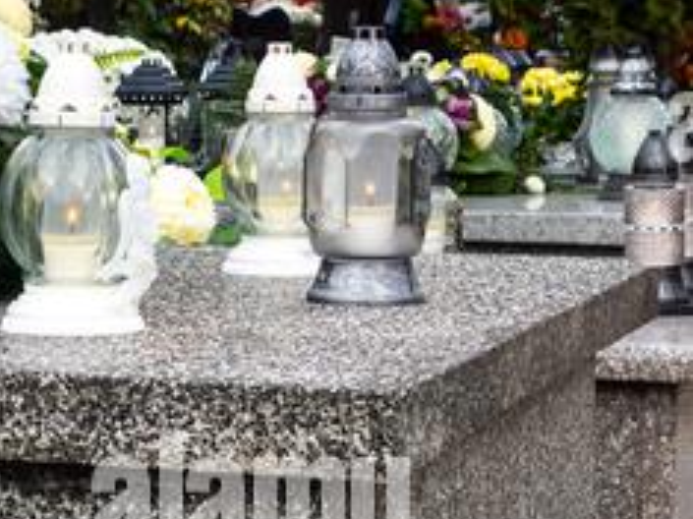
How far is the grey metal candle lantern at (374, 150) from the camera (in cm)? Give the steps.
Edges: (367, 28), (366, 306)
Actual size ≈ 37.5 cm
Size in the image = √((367 - 366)² + (306 - 28)²) = 278 px
Focal length ≈ 2450 px
Distance = focal length × actual size / size in the image = 2450 × 37.5 / 278 = 330.5 cm
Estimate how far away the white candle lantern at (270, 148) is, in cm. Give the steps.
Edges: (271, 45), (270, 278)
Actual size ≈ 34.7 cm
Size in the image = √((271 - 270)² + (278 - 45)²) = 233 px
Distance = focal length × actual size / size in the image = 2450 × 34.7 / 233 = 364.9 cm
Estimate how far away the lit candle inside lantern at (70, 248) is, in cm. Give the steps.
Edges: (70, 203), (70, 283)
Actual size ≈ 10.0 cm
Size in the image = 283 - 203 = 80 px
Distance = focal length × actual size / size in the image = 2450 × 10.0 / 80 = 306.2 cm
